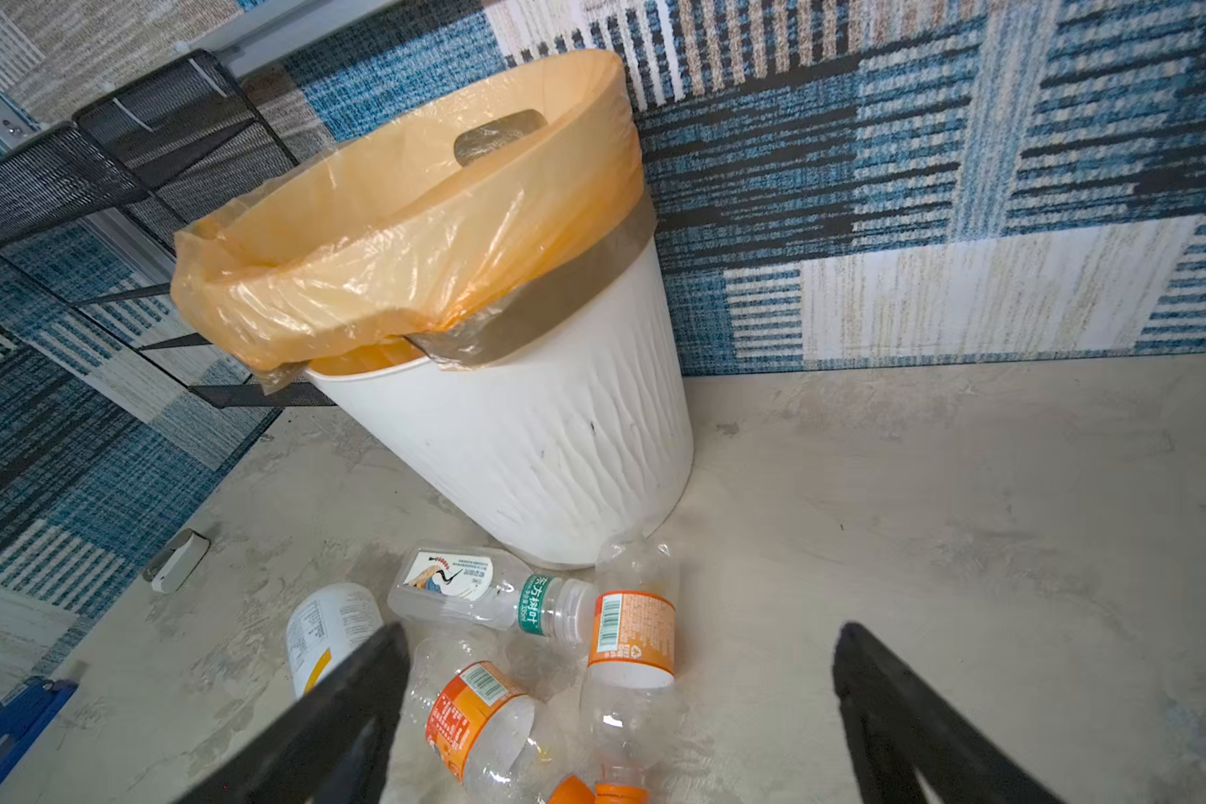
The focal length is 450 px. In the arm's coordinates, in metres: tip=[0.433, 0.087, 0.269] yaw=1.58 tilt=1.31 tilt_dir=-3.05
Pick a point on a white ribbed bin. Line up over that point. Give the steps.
White ribbed bin: at (552, 439)
Spot straight below the gripper: below the picture
Gap right in the picture ≈ -0.069 m
Gap up in the picture ≈ 0.149 m
Picture right, in the arm's axes = (cos(yaw), sin(yaw)) = (cos(1.58), sin(1.58)) = (-0.009, 1.000)
Picture up, in the arm's axes = (-sin(yaw), cos(yaw)) = (-1.000, -0.009)
Move = gap right · picture right + gap up · picture up = -0.069 · (-0.009, 1.000) + 0.149 · (-1.000, -0.009) = (-0.148, -0.070) m
Target = tip + move = (0.433, 0.087) + (-0.148, -0.070) = (0.285, 0.017) m
Distance to move = √((-0.148)² + (-0.070)²) = 0.164 m
Lined up before moving (within 0.02 m)? 0.164 ≥ 0.02, so no
